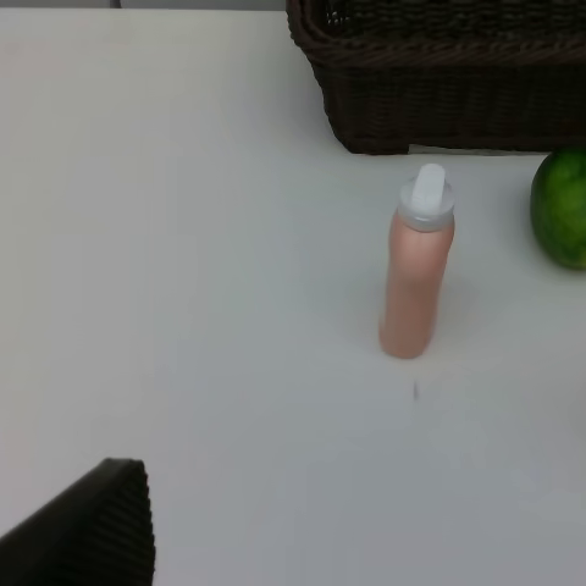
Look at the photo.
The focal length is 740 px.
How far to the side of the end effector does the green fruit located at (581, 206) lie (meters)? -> right by 0.124 m
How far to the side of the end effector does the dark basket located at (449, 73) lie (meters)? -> right by 0.049 m
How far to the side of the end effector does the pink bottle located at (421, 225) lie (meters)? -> right by 0.022 m
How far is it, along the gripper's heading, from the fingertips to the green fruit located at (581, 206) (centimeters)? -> approx. 32.5 cm
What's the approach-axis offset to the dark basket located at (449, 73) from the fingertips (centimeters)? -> approx. 38.4 cm
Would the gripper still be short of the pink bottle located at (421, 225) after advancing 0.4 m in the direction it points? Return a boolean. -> false
